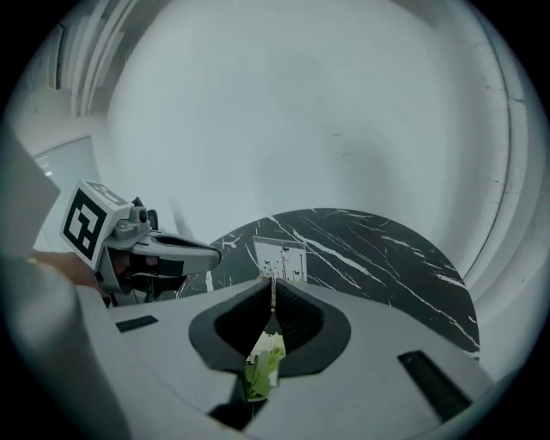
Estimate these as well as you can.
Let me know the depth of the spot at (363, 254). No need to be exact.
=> Somewhere near 11 inches.
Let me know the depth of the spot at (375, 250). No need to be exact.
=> Somewhere near 11 inches.
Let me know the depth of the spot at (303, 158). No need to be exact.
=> Somewhere near 19 inches.
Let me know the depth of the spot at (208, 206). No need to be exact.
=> Somewhere near 31 inches.
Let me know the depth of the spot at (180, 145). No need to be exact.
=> Somewhere near 26 inches.
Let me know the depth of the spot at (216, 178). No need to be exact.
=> Somewhere near 26 inches.
